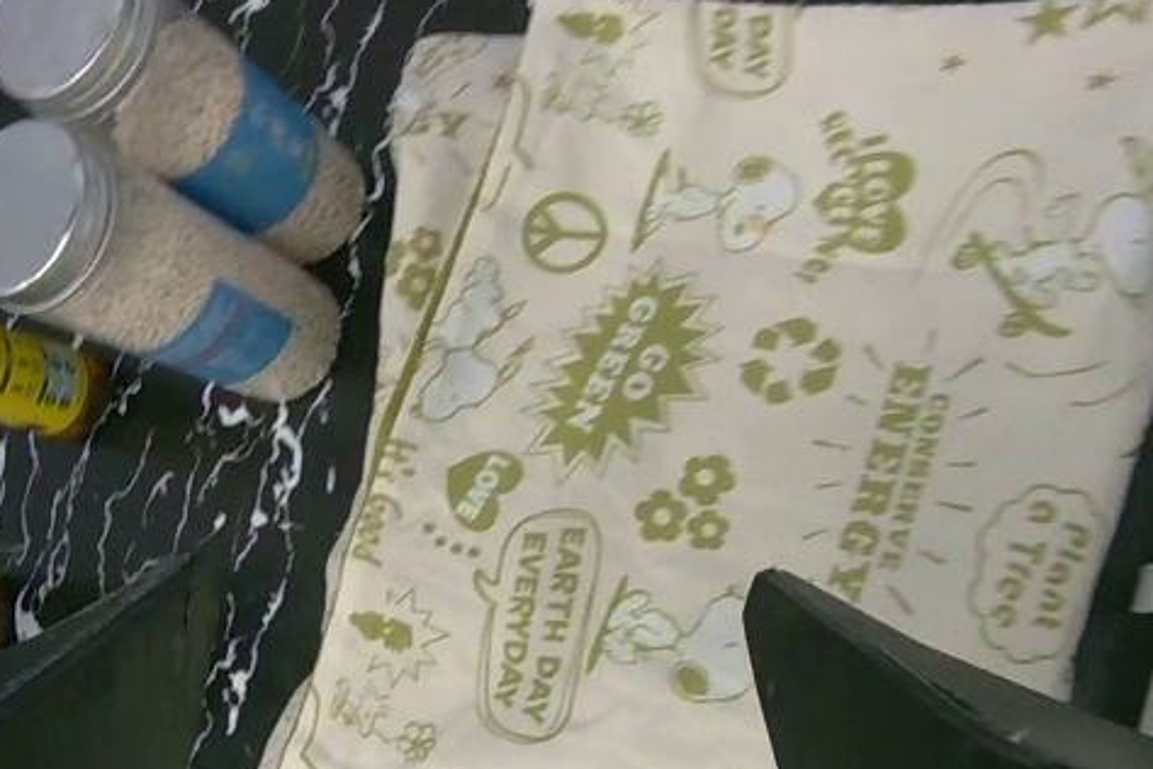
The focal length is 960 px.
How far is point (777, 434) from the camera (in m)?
0.301
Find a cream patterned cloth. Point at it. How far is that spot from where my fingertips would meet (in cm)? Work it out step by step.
Where the fingertips would meet: at (470, 590), depth ≈ 14.9 cm
Cream patterned cloth: at (799, 290), depth ≈ 31.2 cm
Ahead = object depth − fingertip depth = 31.2 − 14.9 = 16.3 cm
Right of the fingertips ≈ 10.6 cm
Down from the fingertips ≈ -7.7 cm
Total distance = √(ahead² + right² + down²) = √(16.3² + 10.6² + (-7.7)²) = 20.9 cm
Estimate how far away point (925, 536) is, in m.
0.271
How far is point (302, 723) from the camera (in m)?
0.347
